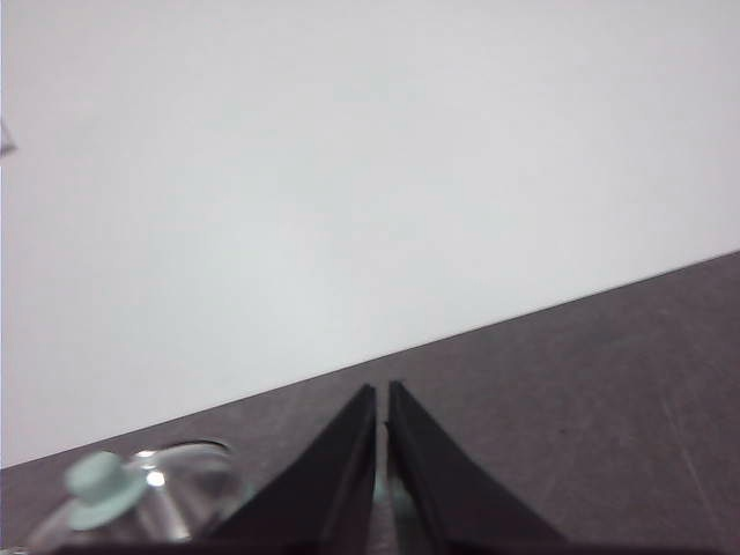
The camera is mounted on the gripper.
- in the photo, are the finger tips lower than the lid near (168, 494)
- No
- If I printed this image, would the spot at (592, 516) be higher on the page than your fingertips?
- No
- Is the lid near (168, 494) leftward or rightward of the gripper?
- Left
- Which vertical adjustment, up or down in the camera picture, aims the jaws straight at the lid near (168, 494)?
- Down
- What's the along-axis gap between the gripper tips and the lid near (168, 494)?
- 7.1 inches
